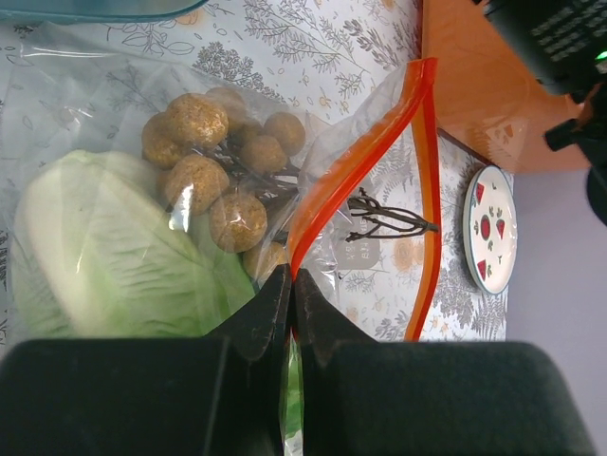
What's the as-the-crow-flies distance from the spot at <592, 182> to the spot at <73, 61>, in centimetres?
26.5 centimetres
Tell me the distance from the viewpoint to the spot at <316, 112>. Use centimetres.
34.5 centimetres
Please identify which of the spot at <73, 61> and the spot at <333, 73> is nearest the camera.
the spot at <73, 61>
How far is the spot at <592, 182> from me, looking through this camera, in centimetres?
14.8 centimetres
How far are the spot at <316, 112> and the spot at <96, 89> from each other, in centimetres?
18.9 centimetres
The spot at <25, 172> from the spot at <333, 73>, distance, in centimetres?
27.6 centimetres
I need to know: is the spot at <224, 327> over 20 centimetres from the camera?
no
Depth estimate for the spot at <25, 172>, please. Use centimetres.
19.2 centimetres
